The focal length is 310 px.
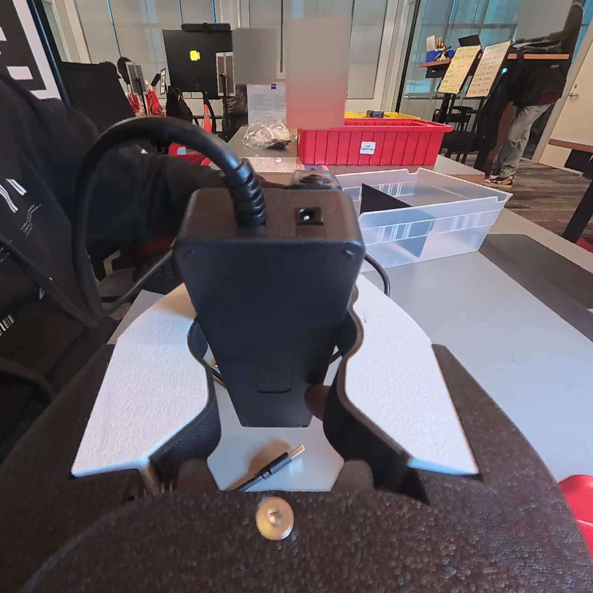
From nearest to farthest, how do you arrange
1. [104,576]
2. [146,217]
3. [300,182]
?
[104,576], [300,182], [146,217]

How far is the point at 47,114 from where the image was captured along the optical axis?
1.127 ft

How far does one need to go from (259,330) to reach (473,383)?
0.196ft

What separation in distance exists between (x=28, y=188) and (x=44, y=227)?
0.138 ft

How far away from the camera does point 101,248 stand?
0.968 m

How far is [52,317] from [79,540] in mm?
323

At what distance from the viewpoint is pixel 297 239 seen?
0.071 metres

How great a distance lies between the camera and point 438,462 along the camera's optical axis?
6.3 centimetres

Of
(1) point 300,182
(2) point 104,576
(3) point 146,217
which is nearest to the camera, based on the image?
(2) point 104,576

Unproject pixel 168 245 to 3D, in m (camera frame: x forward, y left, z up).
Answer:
(0.479, 0.206, 0.080)

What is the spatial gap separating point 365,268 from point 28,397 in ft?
1.426

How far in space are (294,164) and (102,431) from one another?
37.62 inches

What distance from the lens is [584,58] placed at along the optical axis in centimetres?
441.5

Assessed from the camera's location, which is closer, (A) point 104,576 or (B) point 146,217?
(A) point 104,576

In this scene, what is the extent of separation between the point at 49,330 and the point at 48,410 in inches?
11.09

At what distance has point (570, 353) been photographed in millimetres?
366

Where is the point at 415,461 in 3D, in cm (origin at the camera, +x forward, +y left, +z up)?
(6.3, -2.3, -3.3)

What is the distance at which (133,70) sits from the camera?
3458 mm

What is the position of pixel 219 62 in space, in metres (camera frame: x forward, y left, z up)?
(2.782, 0.712, 2.110)

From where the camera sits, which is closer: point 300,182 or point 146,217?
point 300,182

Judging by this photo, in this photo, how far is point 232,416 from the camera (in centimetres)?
27.0

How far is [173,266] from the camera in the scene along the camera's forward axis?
0.470m
